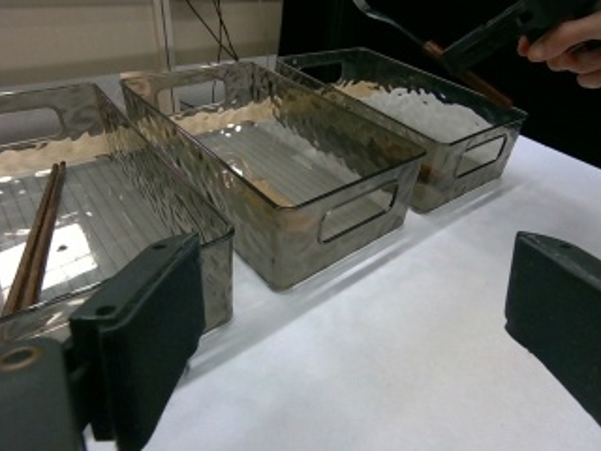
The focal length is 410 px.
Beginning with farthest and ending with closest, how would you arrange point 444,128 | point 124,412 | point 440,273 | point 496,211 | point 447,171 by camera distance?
point 444,128 → point 496,211 → point 447,171 → point 440,273 → point 124,412

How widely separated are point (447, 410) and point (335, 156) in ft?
0.87

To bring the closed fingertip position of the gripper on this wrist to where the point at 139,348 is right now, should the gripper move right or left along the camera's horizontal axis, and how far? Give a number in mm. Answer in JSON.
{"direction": "left", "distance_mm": 44}

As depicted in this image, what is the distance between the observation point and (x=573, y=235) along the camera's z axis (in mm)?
381

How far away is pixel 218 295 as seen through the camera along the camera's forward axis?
0.25m

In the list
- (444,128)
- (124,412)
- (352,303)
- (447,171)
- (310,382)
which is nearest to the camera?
(124,412)

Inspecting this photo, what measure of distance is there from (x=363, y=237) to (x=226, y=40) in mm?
1213

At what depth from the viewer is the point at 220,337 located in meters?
0.26

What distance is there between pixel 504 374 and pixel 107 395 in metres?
0.26

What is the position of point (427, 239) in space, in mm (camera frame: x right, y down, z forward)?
(114, 13, 358)

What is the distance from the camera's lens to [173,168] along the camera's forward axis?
28.3 centimetres

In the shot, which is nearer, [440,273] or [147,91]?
[440,273]

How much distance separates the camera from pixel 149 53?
1.23 meters

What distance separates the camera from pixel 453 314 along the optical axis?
291 mm

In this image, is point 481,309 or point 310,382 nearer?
point 310,382

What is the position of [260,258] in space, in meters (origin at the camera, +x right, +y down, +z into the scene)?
(-0.028, 0.024, 0.293)

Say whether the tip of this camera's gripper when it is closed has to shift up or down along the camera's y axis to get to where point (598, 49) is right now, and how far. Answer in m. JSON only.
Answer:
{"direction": "up", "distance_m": 0.146}

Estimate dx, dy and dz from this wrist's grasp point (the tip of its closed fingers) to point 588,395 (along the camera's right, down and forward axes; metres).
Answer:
(0.036, 0.025, -0.040)

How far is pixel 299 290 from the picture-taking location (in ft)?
0.98

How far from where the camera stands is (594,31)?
291 millimetres

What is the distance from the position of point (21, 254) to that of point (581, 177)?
583mm

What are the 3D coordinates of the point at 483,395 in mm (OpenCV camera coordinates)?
(112, 104, 241)

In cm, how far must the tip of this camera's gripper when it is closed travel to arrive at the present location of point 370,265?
22.0

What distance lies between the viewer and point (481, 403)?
23.7 cm

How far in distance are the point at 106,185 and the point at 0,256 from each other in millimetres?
107

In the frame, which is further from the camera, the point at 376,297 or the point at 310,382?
the point at 376,297

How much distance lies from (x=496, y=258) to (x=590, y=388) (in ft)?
0.98
